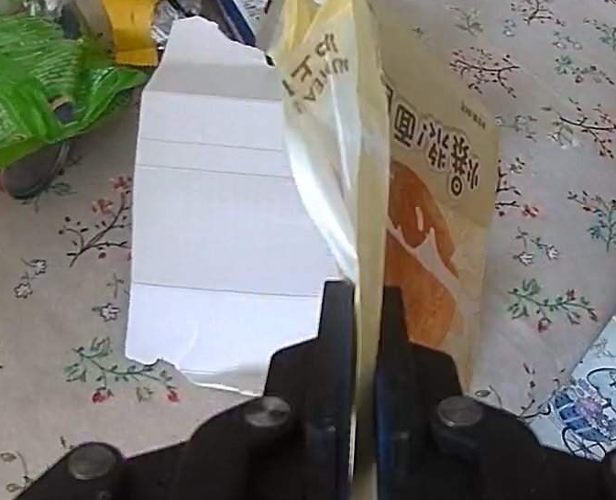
1. distance camera the white torn carton at (218, 207)
In m, please. Answer in JSON.
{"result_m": 0.248}
2. How far does the spot at (448, 207) sit from the yellow wrapper at (134, 9) (m)? Answer in JSON.
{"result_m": 0.235}
